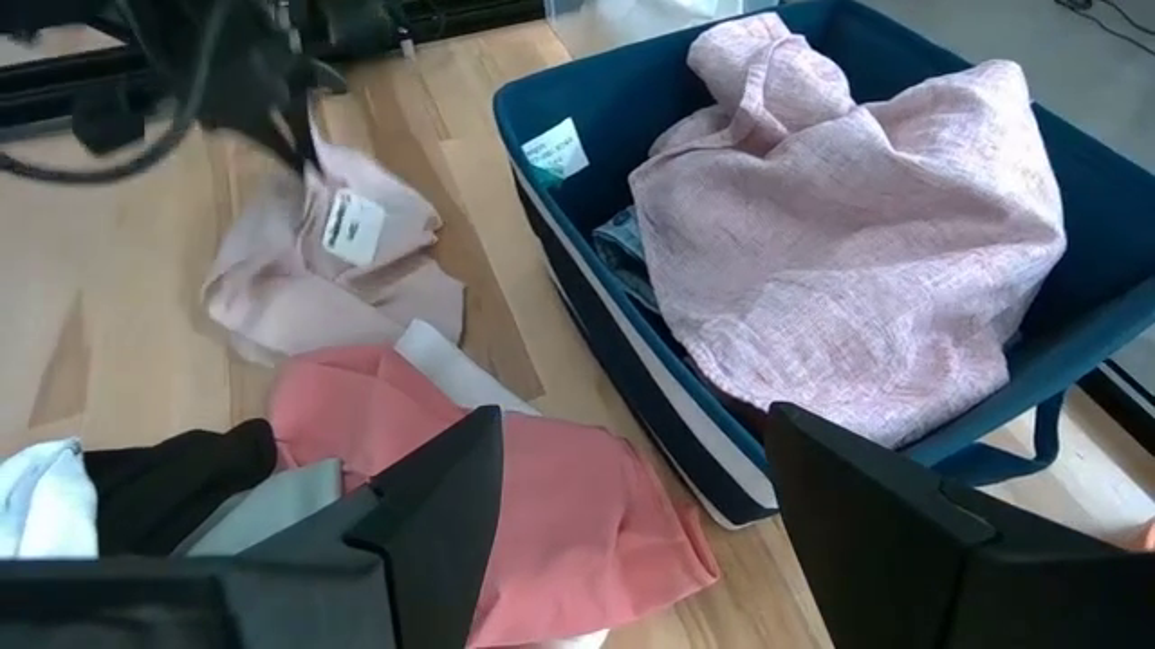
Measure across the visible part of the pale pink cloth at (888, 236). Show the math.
True span ≈ 22.0 cm
Edges: (644, 164), (1040, 281)
Span in pixels = sqrt((1040 - 644)^2 + (281 - 164)^2) = 413 px
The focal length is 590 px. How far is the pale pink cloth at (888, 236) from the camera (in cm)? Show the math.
Distance from the camera = focal length * true span / span in pixels = 590 * 22.0 / 413 = 31.4 cm
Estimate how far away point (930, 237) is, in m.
0.277
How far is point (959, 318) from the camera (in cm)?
27.0
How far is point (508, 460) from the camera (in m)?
0.292
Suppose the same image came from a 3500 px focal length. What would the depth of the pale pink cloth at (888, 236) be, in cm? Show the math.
Distance from the camera = focal length * true span / span in pixels = 3500 * 22.0 / 413 = 186.4 cm
